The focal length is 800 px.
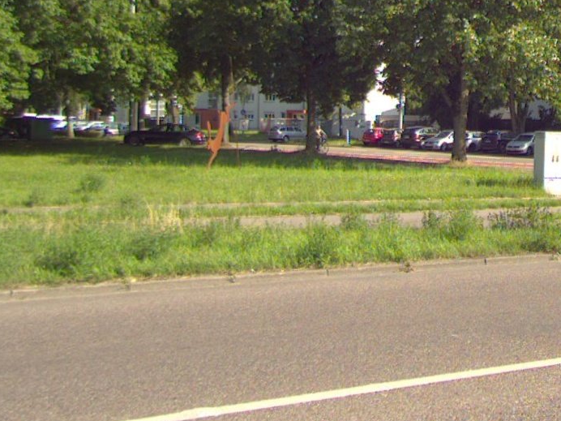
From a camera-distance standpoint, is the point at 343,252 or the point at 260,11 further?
the point at 260,11

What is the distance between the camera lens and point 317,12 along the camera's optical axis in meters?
36.5

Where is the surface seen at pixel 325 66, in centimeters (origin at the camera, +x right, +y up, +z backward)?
(227, 714, -4140)

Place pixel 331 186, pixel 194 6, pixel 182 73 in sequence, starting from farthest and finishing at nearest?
1. pixel 182 73
2. pixel 194 6
3. pixel 331 186

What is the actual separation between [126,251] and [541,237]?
4.96m

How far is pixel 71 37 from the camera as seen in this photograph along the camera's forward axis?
3784cm

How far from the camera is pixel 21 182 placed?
1959 cm

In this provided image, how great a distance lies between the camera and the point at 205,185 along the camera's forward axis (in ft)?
64.1

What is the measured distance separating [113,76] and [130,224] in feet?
90.6

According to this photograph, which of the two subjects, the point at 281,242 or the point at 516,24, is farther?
the point at 516,24

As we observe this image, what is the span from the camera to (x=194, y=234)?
10.3m

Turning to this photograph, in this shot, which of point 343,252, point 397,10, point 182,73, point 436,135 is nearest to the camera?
point 343,252

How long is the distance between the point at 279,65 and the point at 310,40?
1.84 m

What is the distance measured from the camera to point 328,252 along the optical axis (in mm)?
9184

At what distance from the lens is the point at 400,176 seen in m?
21.8

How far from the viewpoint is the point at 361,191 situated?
18853mm

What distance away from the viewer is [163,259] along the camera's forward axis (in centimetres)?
873

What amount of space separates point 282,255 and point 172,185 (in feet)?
35.3

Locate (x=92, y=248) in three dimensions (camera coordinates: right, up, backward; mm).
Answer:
(-1821, -337, -8770)

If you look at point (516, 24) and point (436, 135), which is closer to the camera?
point (516, 24)

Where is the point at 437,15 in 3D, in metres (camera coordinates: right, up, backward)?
(5.75, 6.96, -28.91)

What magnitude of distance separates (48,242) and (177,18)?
39195 millimetres

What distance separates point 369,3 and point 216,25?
14180 mm
